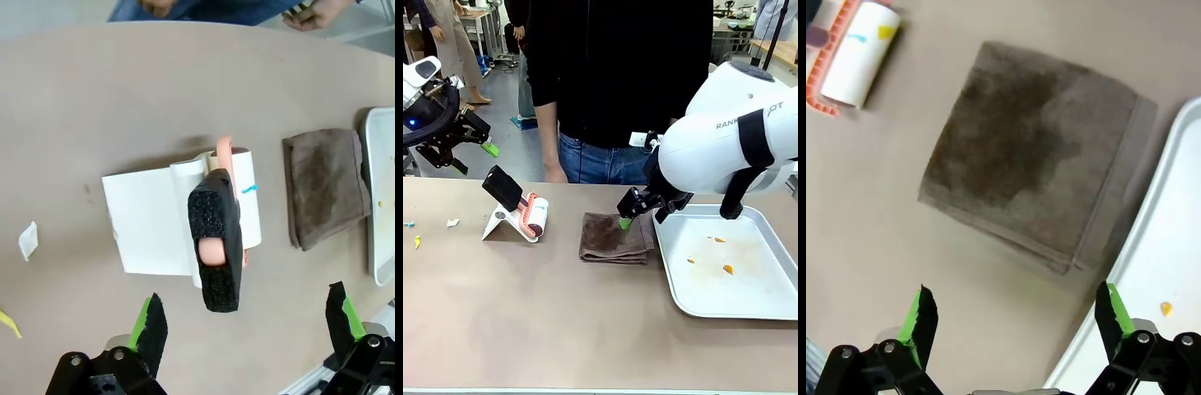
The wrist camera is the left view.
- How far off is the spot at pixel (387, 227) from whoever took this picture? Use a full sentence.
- The distance between the lens and the spot at pixel (387, 227) is 0.550 m.
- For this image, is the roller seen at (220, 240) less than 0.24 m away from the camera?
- Yep
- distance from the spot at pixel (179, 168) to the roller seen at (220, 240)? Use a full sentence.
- A string stretched from the spot at pixel (179, 168) to the roller seen at (220, 240) would measure 0.078 m.
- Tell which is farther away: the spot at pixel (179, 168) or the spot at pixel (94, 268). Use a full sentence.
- Given the spot at pixel (179, 168) and the spot at pixel (94, 268), the farther one from the lens is the spot at pixel (94, 268).
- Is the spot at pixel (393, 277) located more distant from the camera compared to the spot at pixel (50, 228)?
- Yep
